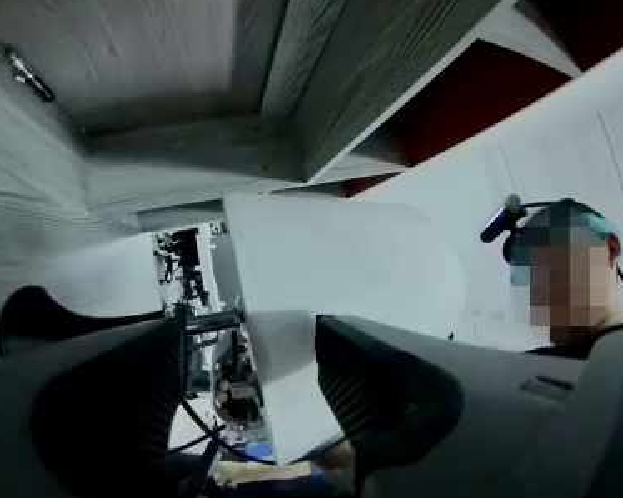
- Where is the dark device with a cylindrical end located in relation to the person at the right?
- The device is on the person's head.
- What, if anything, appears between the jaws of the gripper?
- A flat white panel
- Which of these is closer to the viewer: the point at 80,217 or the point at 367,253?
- the point at 367,253
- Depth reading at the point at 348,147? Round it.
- roughly 27 cm
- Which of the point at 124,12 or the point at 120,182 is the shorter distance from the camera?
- the point at 124,12
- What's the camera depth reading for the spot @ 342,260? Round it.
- roughly 13 cm
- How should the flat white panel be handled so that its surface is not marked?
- Gently, by its edges
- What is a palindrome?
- A palindrome is a word or phrase that reads the same forwards and backwards.
